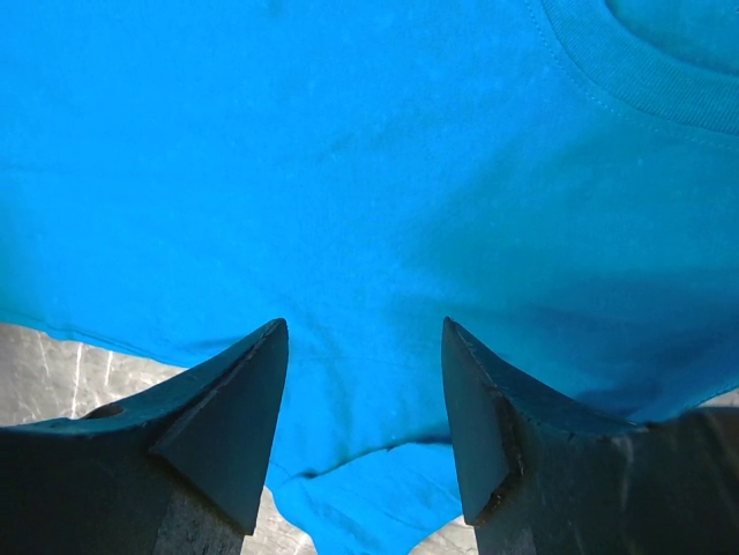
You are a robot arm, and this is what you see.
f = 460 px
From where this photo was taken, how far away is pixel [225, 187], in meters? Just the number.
0.225
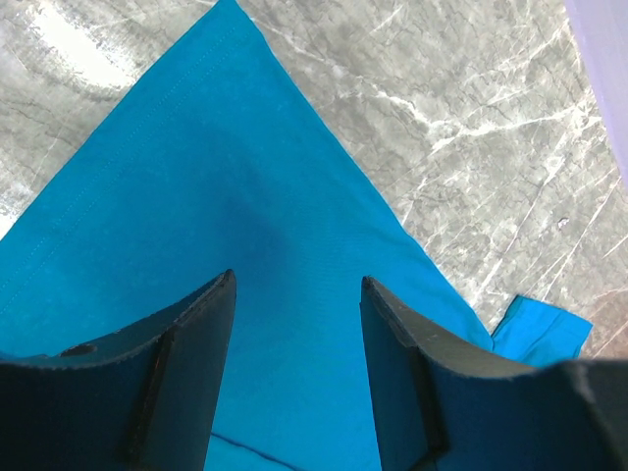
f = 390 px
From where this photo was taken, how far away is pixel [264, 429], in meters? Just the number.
0.288
